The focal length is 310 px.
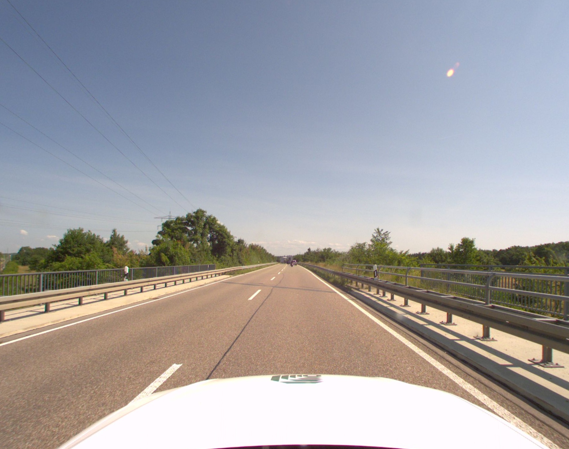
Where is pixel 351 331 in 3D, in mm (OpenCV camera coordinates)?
(1425, 2253, 6343)

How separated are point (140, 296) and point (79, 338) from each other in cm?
681

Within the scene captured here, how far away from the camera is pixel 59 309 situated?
29.8ft

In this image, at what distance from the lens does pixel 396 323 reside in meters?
6.99

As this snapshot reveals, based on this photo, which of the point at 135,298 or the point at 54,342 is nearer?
the point at 54,342

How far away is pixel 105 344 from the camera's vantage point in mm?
5660

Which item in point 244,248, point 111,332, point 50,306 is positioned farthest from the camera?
point 244,248

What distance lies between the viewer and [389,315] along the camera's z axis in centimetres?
794

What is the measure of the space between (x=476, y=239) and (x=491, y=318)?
5114 cm

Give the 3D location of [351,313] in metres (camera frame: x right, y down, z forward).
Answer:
(1.91, 2.49, 8.43)

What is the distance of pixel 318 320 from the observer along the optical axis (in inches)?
295

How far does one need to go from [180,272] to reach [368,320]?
53.7 feet

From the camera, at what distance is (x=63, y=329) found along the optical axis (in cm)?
705

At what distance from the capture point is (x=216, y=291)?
1556 cm

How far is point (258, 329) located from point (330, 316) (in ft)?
7.40

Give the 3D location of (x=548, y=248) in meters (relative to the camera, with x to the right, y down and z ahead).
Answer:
(10.84, 0.97, 12.34)

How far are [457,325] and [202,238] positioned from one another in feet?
116

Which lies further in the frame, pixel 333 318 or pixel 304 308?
pixel 304 308

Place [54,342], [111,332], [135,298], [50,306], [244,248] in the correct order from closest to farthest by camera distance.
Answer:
1. [54,342]
2. [111,332]
3. [50,306]
4. [135,298]
5. [244,248]

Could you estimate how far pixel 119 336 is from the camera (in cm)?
619

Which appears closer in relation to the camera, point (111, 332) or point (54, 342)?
point (54, 342)

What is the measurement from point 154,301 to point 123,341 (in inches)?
256

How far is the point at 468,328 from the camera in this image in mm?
6050
